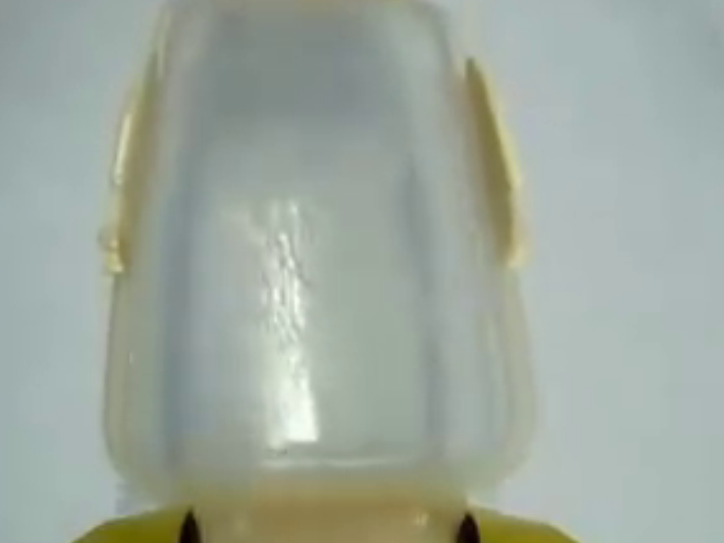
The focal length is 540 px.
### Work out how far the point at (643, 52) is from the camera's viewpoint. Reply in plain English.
The distance between the lens and the point at (643, 52) is 32.6 centimetres.

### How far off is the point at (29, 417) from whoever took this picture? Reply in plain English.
The camera sees the point at (29, 417) at a depth of 18.4 centimetres.

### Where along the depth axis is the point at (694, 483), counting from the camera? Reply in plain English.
The point at (694, 483) lies at roughly 21.4 centimetres from the camera.

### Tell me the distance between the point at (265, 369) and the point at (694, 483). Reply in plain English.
The distance of the point at (265, 369) from the point at (694, 483) is about 21.3 centimetres.

